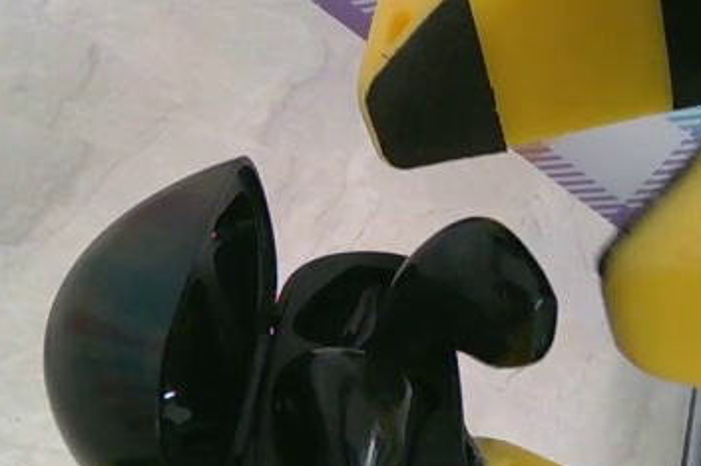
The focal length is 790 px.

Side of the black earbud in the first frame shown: right.
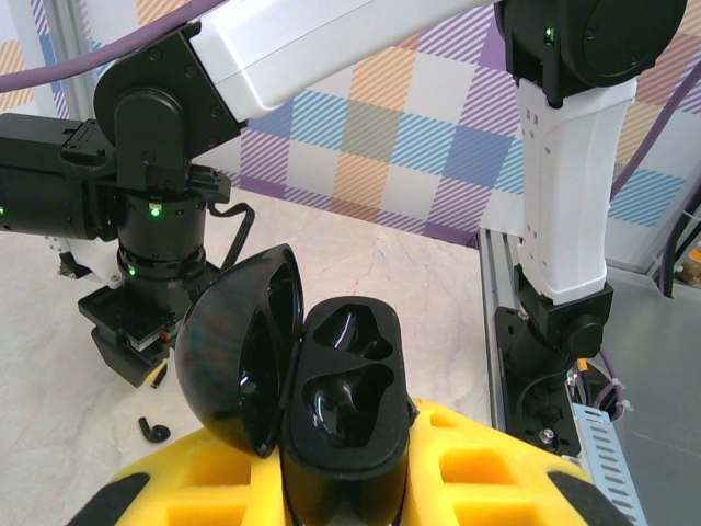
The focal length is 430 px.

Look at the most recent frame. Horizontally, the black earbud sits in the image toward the left.
